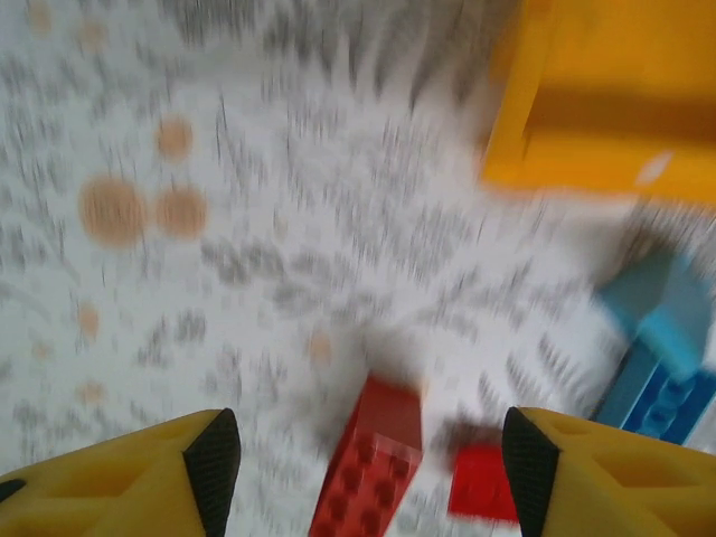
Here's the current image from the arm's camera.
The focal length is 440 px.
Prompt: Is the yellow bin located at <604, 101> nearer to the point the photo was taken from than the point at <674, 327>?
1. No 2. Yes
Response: 1. No

